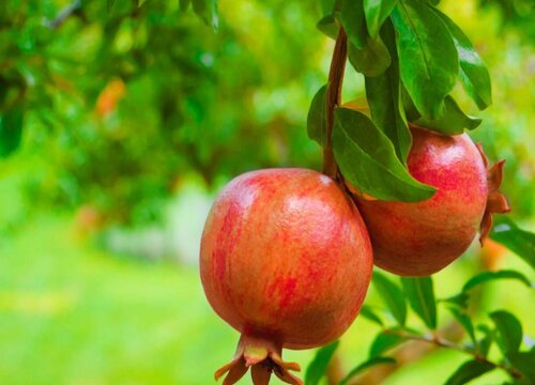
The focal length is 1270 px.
What distance separates the ripe pomegranate @ x=439, y=213 from the camera?
=> about 0.611 m
Estimate how far from the lens the pomegranate calyx @ x=492, y=195 is.
=> about 0.653 m
How far from the camera would you say the sunlit leaf @ x=390, y=99 is?
=> about 0.612 m
Give me the depth of the fruit stem @ x=334, y=99.
=> about 0.619 m
Given 0.5 m, is the spot at x=400, y=252 nearer the camera than that? Reply YES or NO.
=> NO
